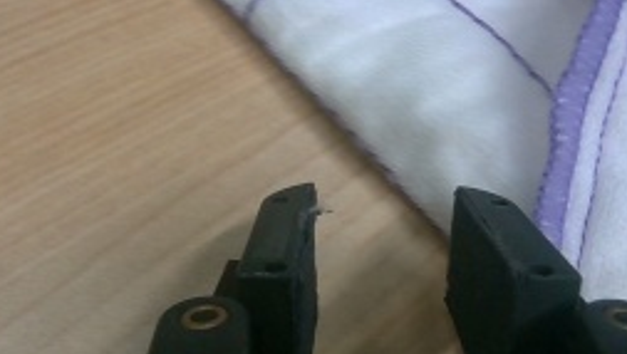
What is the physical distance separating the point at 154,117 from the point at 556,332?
95 millimetres

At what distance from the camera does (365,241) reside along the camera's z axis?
11.5 cm

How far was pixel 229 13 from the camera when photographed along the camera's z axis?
14.4cm

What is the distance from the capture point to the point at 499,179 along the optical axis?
11.0 cm

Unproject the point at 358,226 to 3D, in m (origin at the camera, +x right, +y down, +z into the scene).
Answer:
(0.010, 0.011, 0.117)

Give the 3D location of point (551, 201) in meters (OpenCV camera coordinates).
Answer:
(0.044, 0.005, 0.098)

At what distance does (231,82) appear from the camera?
0.436 ft

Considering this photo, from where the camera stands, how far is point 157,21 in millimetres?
140

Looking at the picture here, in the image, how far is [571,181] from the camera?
11.1 cm

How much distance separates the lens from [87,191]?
0.12 metres

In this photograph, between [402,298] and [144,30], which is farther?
[144,30]

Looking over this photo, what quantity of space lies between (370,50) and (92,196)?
70 mm

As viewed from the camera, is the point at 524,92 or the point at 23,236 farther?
the point at 524,92

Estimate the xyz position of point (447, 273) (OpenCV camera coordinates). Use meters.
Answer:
(0.028, 0.020, 0.110)

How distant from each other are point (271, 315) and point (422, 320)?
4.6 cm

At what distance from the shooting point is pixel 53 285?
4.09 inches

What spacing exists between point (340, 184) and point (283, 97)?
0.03 metres

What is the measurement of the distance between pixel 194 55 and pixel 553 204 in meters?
0.09

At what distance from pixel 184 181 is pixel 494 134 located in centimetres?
6.9

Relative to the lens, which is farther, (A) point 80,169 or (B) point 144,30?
(B) point 144,30

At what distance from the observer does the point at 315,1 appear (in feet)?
0.44
